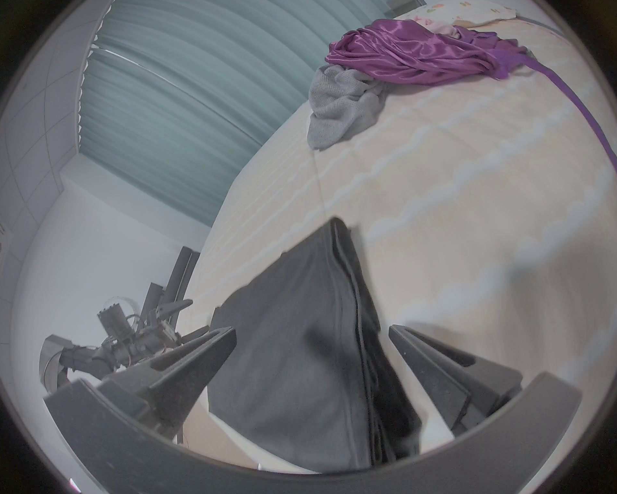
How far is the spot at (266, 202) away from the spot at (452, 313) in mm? Around 394 mm.
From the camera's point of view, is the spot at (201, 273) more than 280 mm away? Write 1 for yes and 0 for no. 1
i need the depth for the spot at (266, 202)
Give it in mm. It's roughly 390 mm from the lens.
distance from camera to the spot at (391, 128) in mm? Roughly 180 mm.
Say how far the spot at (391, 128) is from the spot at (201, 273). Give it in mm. That's roughly 809 mm.
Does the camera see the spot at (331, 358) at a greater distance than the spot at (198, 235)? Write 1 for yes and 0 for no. 0
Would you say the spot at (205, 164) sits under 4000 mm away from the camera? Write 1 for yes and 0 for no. 1
